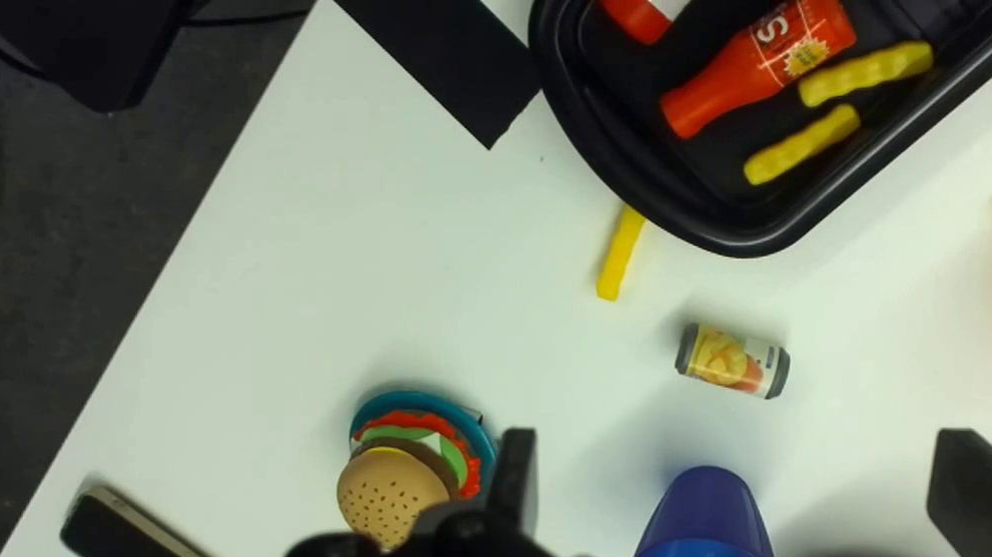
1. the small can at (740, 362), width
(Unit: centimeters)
2.6 cm.
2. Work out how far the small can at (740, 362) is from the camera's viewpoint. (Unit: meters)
0.363 m.
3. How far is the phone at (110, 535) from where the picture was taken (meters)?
0.527 m.
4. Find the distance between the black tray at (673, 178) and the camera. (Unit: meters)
0.331 m.
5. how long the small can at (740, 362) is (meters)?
0.055 m.
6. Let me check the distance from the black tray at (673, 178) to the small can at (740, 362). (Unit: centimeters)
9.7 cm.
